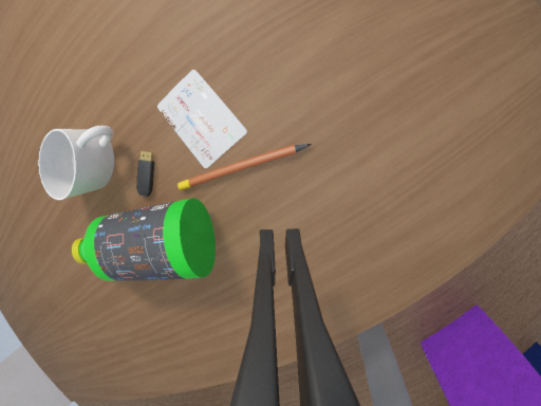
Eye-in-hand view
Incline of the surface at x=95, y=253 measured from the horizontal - 11 degrees
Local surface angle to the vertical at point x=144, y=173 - 88 degrees
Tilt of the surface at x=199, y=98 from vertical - 90 degrees
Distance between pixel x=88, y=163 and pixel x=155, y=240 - 12 centimeters
